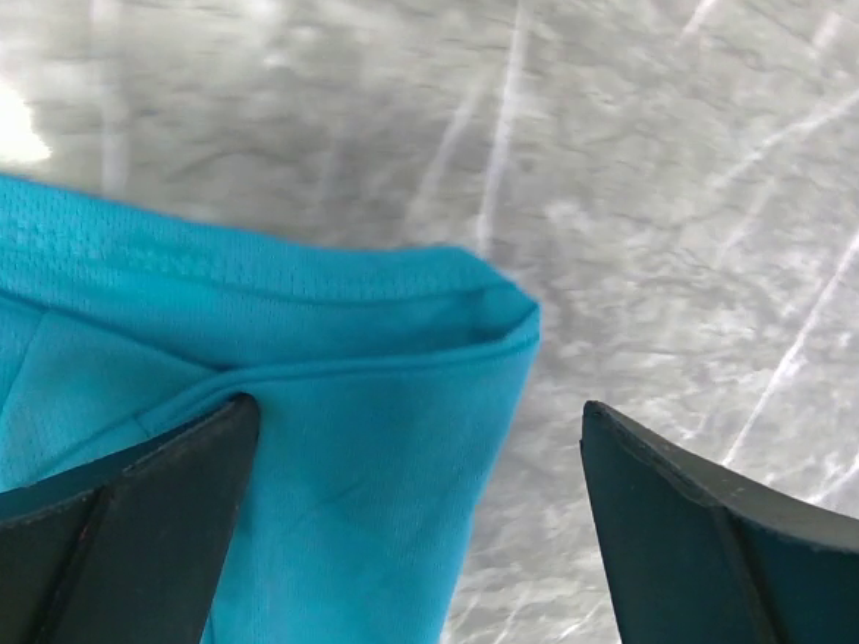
Hey, is the hand aimed at the teal-blue cloth @ <122, 317> to within about 50 millimeters? Reply YES or NO.
NO
Please estimate how far the teal-blue cloth @ <122, 317> lies ahead of the gripper tips along its pointing axis. Measure in millimetres.
~7 millimeters
